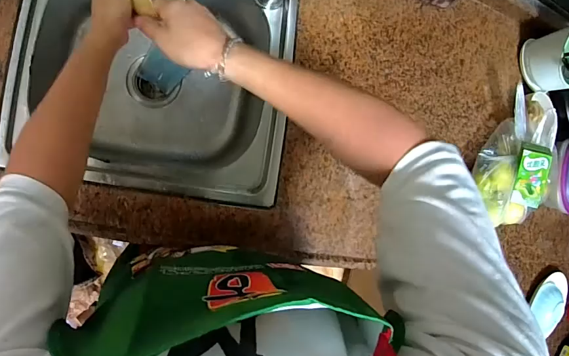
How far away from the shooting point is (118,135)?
752 millimetres

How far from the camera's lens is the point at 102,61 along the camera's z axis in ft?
1.264

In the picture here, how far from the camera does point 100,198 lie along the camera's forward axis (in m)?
0.558

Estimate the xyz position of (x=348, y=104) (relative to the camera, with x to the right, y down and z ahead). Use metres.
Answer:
(0.061, -0.065, 0.361)

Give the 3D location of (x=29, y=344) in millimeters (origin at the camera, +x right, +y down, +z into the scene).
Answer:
(-152, 109, 200)

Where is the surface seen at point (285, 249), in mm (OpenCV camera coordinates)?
(4, 113, 635)

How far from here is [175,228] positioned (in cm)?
58.8

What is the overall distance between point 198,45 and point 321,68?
0.966 feet

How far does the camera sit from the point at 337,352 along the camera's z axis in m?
0.232

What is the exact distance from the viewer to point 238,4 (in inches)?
27.47

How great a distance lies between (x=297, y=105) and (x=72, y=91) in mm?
217

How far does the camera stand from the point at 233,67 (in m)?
0.382

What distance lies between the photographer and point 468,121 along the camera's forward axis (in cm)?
71.5

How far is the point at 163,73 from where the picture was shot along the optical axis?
2.472ft

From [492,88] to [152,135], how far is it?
714 millimetres
